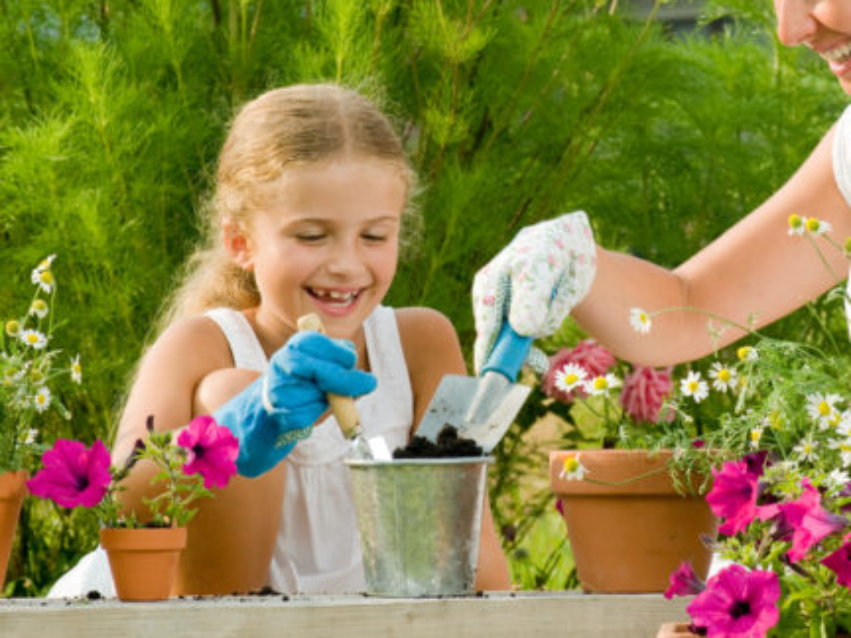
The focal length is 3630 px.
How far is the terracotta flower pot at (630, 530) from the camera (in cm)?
348.4
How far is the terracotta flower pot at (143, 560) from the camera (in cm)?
335.9
